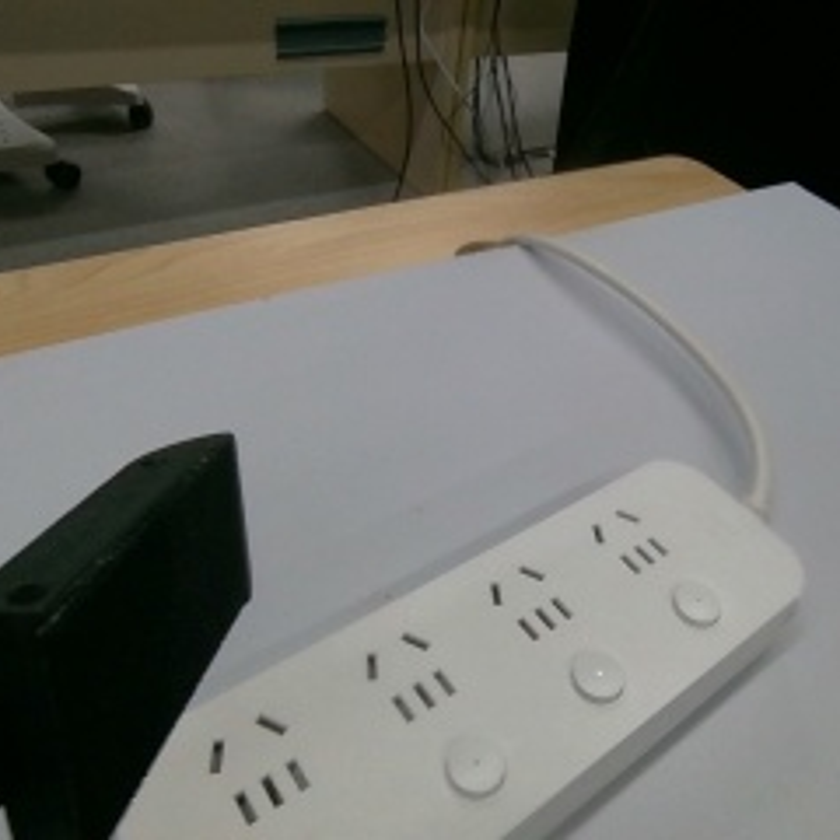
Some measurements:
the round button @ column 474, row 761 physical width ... 1.5 centimeters
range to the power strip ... 19.3 centimeters
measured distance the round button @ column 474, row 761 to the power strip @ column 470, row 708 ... 1.4 centimeters
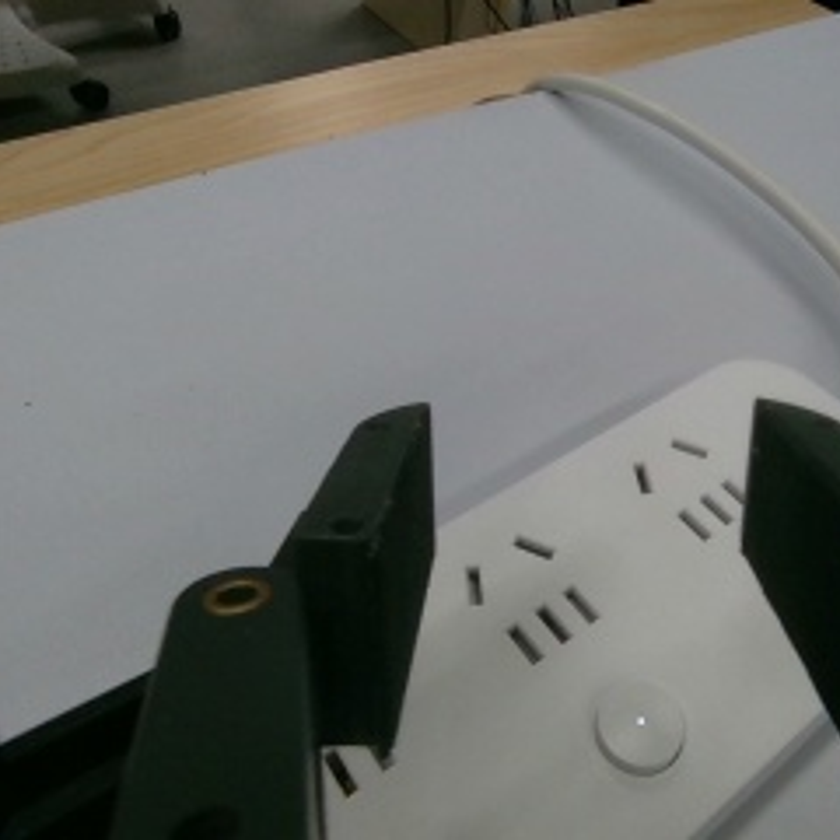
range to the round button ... 12.2 centimeters
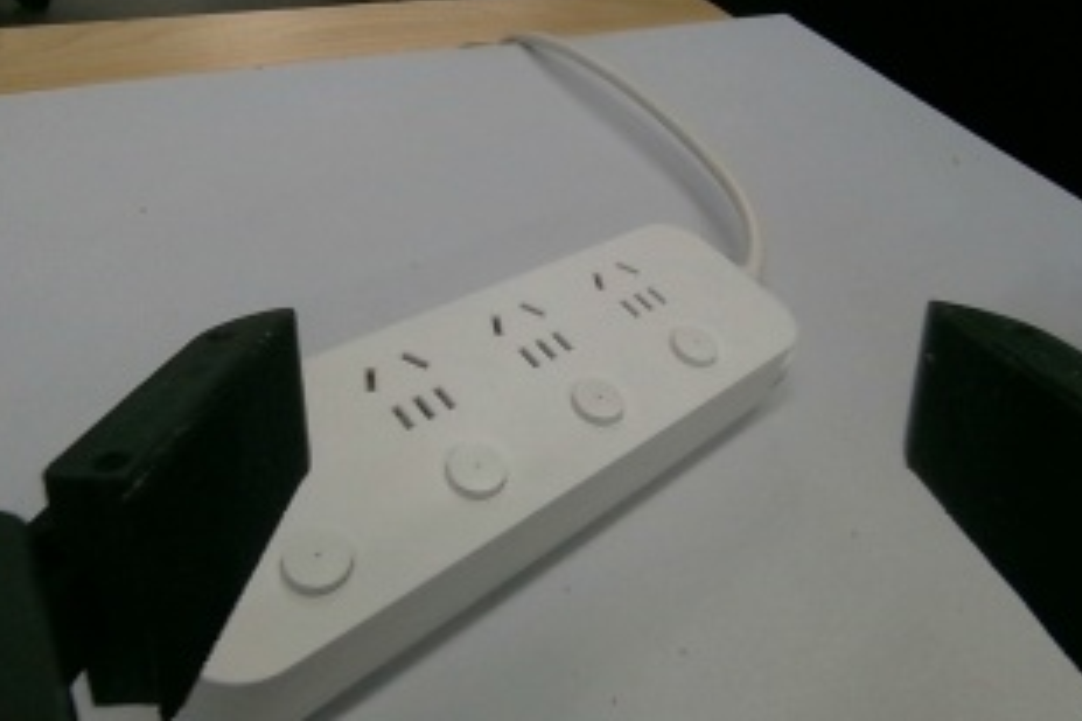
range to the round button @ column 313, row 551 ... 15.8 centimeters
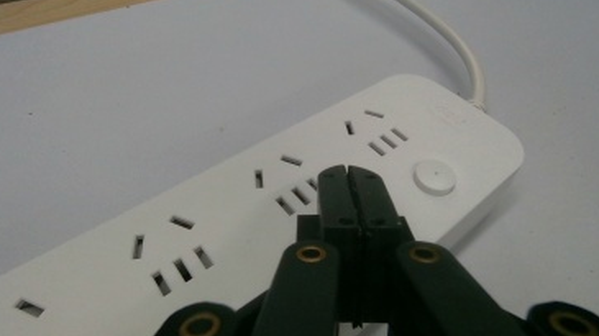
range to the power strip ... 8.9 centimeters
